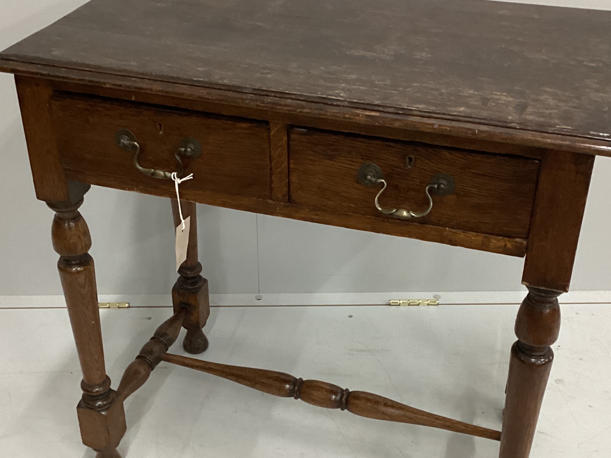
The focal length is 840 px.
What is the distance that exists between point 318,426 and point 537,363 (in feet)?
2.61

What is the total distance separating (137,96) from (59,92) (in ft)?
0.55

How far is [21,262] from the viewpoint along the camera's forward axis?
8.53ft

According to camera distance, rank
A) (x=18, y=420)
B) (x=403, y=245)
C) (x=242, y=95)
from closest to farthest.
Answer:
(x=242, y=95) → (x=18, y=420) → (x=403, y=245)

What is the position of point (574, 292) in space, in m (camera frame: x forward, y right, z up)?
(2.66, 0.86, -0.20)

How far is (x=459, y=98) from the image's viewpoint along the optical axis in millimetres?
1375

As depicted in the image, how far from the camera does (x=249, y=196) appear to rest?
1564 millimetres

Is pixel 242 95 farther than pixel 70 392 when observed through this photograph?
No

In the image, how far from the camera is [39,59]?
60.1 inches

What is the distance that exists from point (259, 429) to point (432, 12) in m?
1.10

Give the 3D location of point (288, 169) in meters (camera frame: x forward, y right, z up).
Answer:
(1.51, -0.03, 0.11)

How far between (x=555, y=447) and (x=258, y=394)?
0.79 metres

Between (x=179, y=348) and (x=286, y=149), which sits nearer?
(x=286, y=149)

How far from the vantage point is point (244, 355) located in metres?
2.40

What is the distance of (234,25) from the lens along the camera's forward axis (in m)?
1.71

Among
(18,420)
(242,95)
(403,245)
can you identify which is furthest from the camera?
(403,245)

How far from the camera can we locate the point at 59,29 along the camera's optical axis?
1659 mm

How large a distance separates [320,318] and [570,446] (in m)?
0.83

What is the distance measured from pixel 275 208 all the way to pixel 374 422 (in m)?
0.85

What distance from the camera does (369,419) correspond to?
2.19 meters

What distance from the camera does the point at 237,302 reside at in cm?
262

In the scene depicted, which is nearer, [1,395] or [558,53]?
[558,53]

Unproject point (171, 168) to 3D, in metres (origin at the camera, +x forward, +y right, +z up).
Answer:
(1.58, -0.25, 0.11)
